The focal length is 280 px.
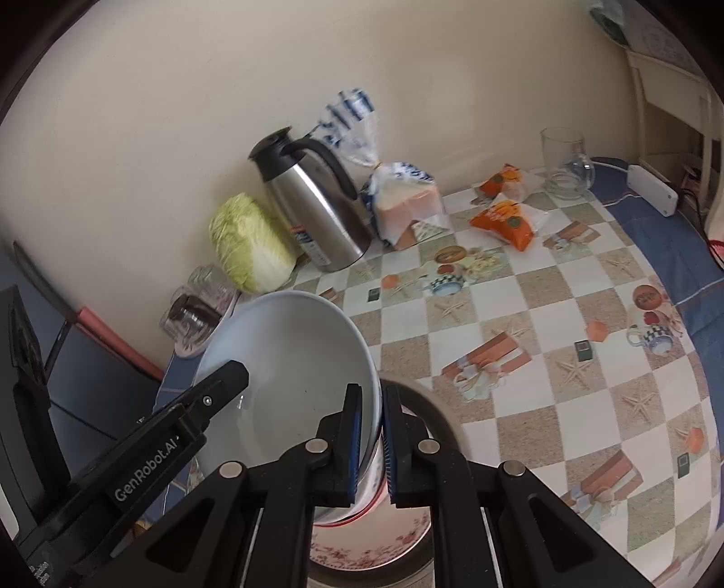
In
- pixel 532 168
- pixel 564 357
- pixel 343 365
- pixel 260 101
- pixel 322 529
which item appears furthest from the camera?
pixel 532 168

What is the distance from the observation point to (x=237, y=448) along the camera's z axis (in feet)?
0.472

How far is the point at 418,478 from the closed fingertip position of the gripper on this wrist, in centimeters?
6.4

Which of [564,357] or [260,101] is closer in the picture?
[564,357]

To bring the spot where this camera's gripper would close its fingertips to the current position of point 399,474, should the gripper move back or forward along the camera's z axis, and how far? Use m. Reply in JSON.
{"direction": "back", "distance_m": 0.062}

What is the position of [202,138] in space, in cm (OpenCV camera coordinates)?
(-35.7, -39.2, 42.7)

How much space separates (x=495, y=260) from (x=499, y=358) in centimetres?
15.8

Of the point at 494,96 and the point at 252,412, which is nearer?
the point at 252,412

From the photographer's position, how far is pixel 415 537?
6.88 inches

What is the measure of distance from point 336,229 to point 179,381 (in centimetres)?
54.2

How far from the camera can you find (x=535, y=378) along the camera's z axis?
25.8 centimetres

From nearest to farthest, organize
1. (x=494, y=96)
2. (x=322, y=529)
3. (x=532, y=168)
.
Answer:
(x=322, y=529) → (x=494, y=96) → (x=532, y=168)

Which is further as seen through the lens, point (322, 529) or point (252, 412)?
point (322, 529)

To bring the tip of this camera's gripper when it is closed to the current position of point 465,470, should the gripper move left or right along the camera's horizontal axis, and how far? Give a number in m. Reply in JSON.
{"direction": "right", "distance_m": 0.025}

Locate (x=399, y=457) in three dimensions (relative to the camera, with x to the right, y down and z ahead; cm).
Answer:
(0.9, 4.0, 7.3)

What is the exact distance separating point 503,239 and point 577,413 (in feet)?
0.889

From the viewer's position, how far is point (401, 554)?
0.165 metres

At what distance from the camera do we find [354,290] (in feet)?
1.534

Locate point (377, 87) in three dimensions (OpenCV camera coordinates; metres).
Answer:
(0.019, -0.414, 0.368)

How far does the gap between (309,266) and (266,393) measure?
1.523ft

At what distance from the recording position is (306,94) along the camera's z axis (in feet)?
1.244

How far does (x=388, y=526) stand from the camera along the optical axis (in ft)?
0.679

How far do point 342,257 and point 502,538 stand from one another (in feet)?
1.640

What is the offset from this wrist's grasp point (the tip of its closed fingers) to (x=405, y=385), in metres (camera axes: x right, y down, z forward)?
(0.036, 0.029, 0.138)

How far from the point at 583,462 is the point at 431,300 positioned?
0.948 feet

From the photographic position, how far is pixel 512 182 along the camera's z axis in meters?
0.397

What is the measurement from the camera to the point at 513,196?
397 mm
